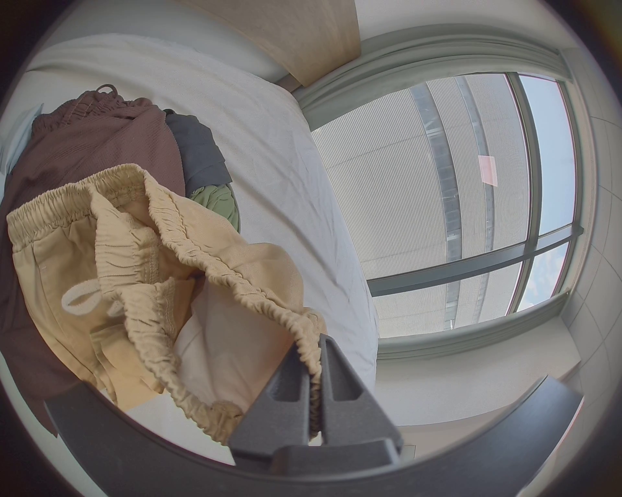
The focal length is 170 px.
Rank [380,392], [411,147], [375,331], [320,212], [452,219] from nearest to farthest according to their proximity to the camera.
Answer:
1. [320,212]
2. [411,147]
3. [452,219]
4. [375,331]
5. [380,392]

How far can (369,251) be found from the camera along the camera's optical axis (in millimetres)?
1354

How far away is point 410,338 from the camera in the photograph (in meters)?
1.479

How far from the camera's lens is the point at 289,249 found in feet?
1.451

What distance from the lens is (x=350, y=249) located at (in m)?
1.054

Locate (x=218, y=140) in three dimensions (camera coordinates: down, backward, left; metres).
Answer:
(-0.224, -0.284, 0.191)

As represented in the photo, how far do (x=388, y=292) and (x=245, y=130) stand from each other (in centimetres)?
147.8

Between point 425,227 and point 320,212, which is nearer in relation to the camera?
point 320,212

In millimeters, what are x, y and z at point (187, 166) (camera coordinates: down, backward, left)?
(-112, -183, 169)

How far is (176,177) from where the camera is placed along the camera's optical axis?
0.544ft

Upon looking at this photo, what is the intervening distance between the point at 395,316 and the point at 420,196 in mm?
1145

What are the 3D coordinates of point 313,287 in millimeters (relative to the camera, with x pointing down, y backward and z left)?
(121, -512, -9)

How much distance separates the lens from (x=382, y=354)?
1614mm

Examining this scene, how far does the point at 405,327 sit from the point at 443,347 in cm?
51.0

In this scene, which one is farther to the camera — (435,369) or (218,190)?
(435,369)

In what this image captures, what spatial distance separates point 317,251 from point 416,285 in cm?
111.1

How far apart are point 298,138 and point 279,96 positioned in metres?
0.227

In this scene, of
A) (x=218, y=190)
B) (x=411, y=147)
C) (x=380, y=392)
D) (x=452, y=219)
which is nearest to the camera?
(x=218, y=190)

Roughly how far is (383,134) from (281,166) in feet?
2.797

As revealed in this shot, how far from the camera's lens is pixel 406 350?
58.67 inches

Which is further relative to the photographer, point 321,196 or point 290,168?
point 321,196

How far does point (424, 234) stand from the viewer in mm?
1150

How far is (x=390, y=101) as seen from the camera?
79.4 cm
